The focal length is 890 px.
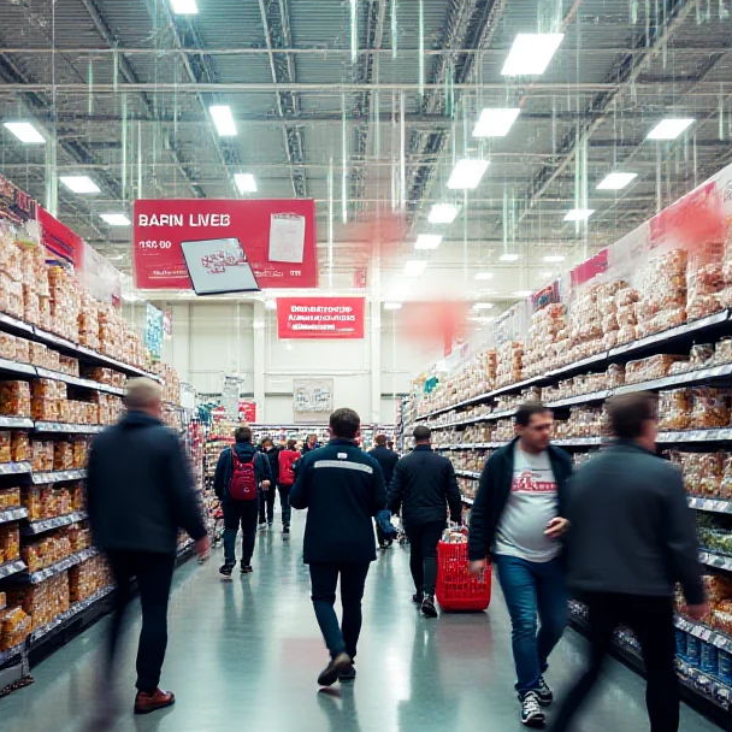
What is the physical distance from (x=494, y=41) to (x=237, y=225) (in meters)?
5.11

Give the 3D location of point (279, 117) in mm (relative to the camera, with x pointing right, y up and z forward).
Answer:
(-1481, 4270, 15356)

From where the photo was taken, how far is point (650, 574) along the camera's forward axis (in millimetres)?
3140

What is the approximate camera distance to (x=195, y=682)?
5.08 meters

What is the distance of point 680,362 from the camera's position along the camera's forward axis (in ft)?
16.4

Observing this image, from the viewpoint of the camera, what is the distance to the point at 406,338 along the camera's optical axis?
2941 cm

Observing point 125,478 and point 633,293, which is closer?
point 125,478

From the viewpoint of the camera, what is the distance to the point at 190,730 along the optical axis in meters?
4.17

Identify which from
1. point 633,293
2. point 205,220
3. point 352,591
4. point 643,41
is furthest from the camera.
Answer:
point 643,41

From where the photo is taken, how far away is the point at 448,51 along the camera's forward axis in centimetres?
1231

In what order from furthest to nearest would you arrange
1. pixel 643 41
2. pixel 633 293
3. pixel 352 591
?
pixel 643 41 > pixel 633 293 > pixel 352 591

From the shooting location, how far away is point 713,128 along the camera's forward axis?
16524 millimetres

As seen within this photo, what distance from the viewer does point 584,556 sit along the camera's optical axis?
10.6 feet

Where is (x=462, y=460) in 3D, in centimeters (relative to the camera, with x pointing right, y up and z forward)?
(142, -139, 1307)

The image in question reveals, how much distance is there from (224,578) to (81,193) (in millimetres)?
11955

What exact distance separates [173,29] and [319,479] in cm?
886

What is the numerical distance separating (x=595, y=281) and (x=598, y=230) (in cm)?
1656

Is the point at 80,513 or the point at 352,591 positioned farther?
the point at 80,513

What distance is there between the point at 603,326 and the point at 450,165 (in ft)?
39.8

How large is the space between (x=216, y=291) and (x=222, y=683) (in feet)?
17.1

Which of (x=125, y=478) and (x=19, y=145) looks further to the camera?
(x=19, y=145)

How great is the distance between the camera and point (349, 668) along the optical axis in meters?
5.03

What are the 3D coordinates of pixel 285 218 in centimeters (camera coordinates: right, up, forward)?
(-88, 162, 983)
